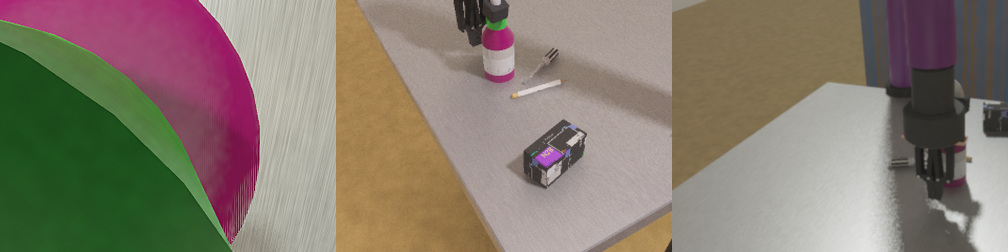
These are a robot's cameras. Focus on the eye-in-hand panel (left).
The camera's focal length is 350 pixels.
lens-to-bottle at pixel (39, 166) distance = 0.9 cm
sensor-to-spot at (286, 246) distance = 12.7 cm
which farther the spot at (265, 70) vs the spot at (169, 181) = The spot at (265, 70)
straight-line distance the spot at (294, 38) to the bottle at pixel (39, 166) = 11.5 cm
